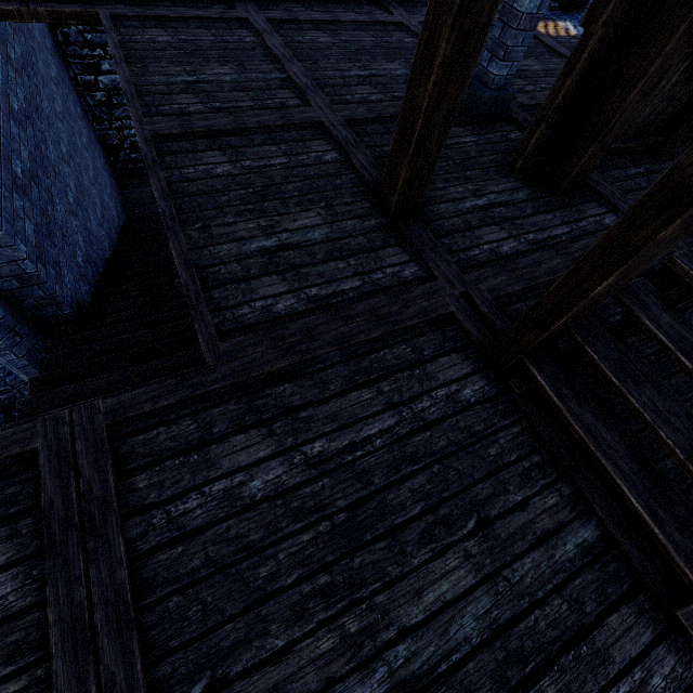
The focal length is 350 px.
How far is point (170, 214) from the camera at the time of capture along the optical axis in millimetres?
3055

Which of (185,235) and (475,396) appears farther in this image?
(185,235)

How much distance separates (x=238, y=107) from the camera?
4.17 metres

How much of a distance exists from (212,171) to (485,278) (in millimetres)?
2892

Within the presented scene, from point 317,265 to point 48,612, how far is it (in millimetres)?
2684

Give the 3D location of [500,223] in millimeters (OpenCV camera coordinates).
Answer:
(1683, -1340, 3779)

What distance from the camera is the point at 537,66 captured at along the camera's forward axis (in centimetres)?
643

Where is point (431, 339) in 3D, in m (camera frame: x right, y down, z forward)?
(0.69, -0.06, 2.83)

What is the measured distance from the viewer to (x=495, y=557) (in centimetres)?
207

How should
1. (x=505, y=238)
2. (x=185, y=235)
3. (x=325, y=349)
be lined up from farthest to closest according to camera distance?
(x=505, y=238), (x=185, y=235), (x=325, y=349)

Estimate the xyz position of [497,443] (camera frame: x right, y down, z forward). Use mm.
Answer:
(1068, 685, 2449)

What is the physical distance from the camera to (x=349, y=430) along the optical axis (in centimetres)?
233

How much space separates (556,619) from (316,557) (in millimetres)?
1398

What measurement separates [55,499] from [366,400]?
1861 millimetres

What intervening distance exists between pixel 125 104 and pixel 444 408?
14857 mm

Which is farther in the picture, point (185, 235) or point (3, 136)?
point (3, 136)

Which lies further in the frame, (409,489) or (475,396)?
(475,396)

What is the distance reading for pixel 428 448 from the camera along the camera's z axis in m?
2.35

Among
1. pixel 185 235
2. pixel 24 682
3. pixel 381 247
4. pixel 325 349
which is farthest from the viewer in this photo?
pixel 381 247

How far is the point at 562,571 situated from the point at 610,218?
4.02 meters

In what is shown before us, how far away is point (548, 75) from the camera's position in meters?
6.29

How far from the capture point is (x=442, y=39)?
225 cm

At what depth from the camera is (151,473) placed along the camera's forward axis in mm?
2021
